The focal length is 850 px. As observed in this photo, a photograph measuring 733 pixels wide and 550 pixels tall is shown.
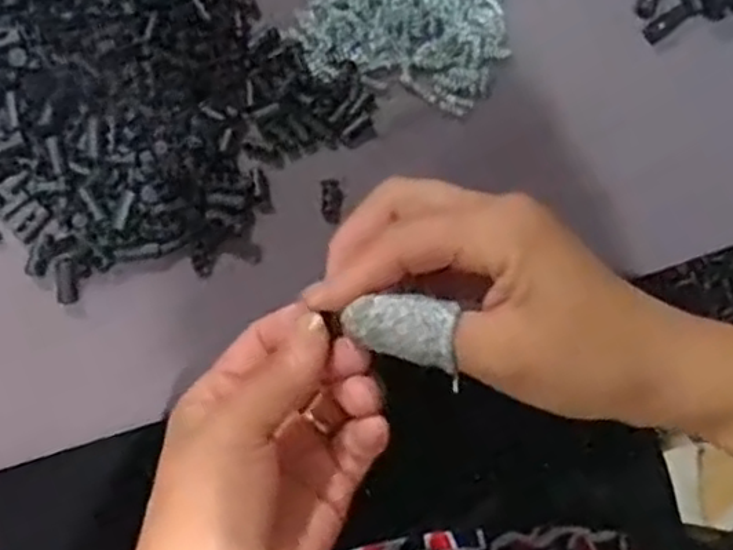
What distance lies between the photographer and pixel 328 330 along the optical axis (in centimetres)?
32.4

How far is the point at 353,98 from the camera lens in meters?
0.414

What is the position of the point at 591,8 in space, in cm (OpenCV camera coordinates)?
(11.6, -13.8, 44.4)

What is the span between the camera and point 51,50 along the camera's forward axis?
0.381 metres

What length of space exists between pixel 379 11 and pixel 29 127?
0.583ft

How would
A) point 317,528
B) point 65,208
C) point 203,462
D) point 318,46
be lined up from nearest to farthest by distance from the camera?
point 203,462, point 317,528, point 65,208, point 318,46

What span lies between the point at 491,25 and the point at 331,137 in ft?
0.332

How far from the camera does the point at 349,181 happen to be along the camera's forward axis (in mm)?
406

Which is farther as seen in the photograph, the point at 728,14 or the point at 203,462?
the point at 728,14

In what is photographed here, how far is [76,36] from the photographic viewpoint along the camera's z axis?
0.385 meters

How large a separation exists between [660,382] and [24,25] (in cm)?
31.3

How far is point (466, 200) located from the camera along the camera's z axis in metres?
0.318

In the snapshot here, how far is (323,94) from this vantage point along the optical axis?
41.3 centimetres

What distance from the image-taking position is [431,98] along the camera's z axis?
42.0 centimetres

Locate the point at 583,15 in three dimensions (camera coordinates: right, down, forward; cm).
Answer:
(11.1, -13.4, 44.3)

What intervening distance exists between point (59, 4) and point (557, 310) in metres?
0.268

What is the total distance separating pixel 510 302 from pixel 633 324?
0.044 meters

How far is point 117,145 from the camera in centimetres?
37.9

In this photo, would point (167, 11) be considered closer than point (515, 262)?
No

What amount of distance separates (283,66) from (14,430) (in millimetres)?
304

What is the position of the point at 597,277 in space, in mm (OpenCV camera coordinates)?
(82, 1, 309)

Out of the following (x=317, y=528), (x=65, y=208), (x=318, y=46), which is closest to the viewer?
(x=317, y=528)

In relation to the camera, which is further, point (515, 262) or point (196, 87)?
point (196, 87)
